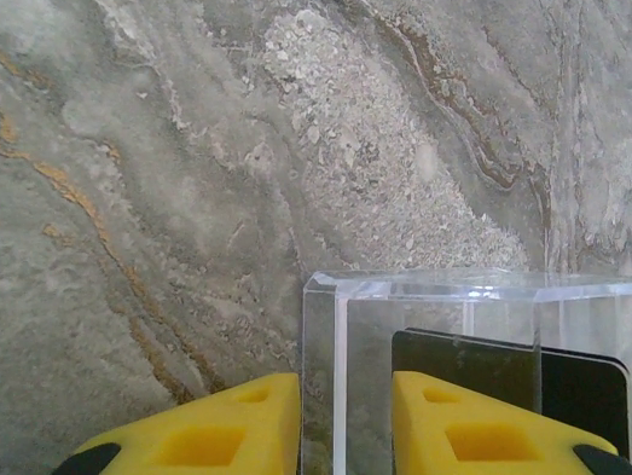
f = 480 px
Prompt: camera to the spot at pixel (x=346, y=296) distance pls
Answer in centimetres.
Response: ~11.8 cm.

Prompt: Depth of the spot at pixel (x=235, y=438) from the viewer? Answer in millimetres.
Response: ~71 mm.

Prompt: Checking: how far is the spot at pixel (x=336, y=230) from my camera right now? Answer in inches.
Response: ~4.6 in.

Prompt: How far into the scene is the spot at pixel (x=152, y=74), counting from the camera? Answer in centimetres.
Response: ~8.5 cm.

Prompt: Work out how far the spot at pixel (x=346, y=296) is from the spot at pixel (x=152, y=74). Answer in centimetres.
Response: ~6.6 cm.

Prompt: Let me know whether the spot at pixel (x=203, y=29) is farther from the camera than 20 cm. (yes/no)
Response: No.

